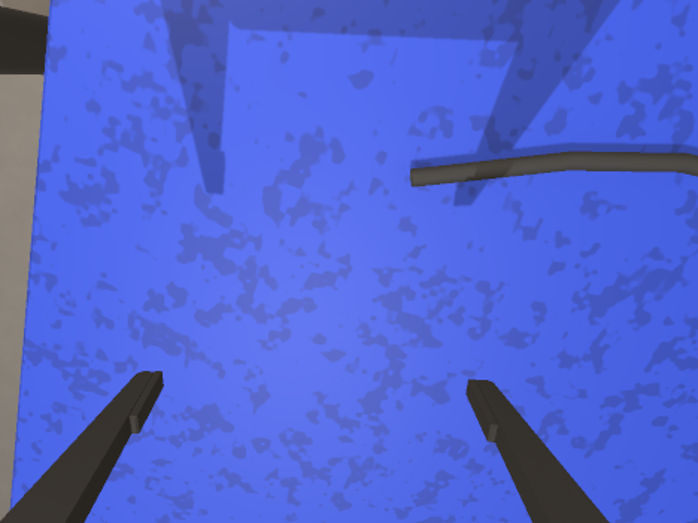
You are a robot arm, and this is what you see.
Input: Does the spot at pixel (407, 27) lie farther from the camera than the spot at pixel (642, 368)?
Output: no
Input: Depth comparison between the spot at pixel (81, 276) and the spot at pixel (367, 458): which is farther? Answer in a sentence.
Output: Out of the spot at pixel (81, 276) and the spot at pixel (367, 458), the one further from the camera is the spot at pixel (367, 458).
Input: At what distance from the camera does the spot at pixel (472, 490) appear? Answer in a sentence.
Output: The distance from the camera to the spot at pixel (472, 490) is 0.225 meters.
